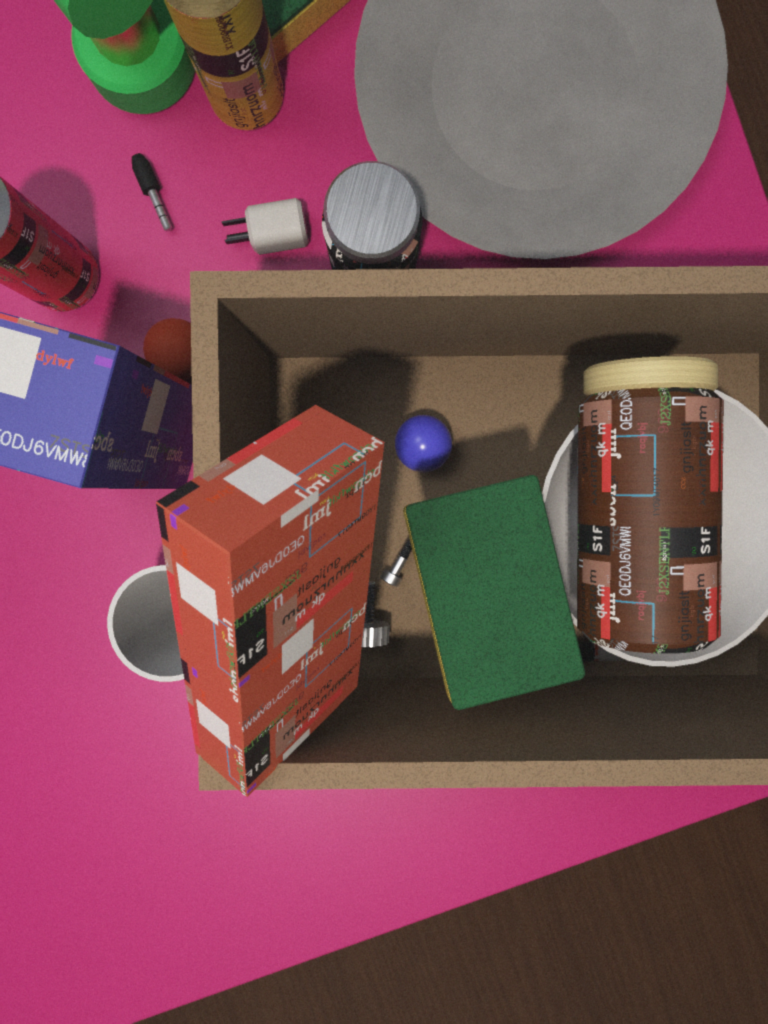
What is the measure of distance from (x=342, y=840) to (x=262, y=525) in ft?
1.232

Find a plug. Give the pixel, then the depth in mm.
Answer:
(150,186), 520 mm

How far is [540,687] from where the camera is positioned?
40.0 cm

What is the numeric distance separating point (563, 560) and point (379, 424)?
0.164 m

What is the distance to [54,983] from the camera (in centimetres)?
55.0

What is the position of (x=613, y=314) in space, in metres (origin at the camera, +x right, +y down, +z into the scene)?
(0.127, -0.109, 0.409)

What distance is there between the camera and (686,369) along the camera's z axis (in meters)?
0.362

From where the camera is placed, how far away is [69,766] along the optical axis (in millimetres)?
545

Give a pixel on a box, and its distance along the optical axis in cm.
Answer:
(90, 411), 35.1 cm

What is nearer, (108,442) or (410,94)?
(108,442)

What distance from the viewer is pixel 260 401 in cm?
49.3

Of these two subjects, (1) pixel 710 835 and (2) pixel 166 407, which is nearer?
(2) pixel 166 407

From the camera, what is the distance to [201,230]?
1.750 feet

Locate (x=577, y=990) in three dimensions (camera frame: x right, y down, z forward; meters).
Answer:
(0.363, 0.898, 1.388)

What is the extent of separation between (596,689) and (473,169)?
0.375m

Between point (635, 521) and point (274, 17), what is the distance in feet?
1.339

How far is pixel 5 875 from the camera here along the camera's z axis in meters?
0.548

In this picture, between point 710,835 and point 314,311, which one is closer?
point 314,311

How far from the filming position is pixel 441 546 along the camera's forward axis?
39.9 cm
